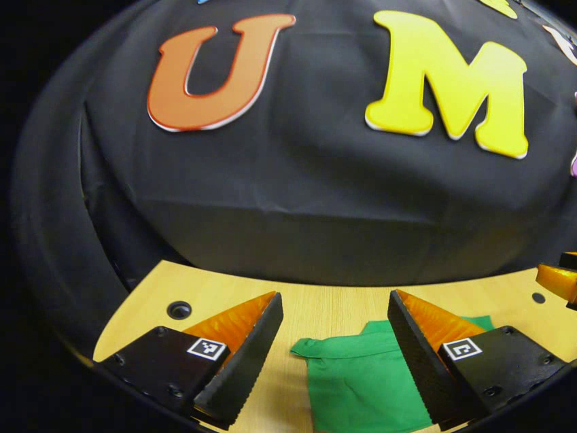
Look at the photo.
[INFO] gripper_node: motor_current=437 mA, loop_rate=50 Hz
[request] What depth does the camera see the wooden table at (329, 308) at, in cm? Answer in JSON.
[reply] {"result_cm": 35.0}
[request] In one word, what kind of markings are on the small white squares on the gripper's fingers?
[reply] Fiducials
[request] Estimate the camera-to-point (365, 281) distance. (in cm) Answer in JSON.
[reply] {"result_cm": 39.4}
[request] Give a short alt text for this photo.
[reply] Robot gripper above a tabletop
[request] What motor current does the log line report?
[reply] 437 mA
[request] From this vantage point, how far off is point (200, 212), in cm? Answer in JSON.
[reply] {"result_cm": 38.3}
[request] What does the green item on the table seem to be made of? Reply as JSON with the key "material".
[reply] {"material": "fabric"}
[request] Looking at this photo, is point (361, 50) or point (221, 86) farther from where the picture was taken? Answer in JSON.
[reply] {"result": "point (221, 86)"}
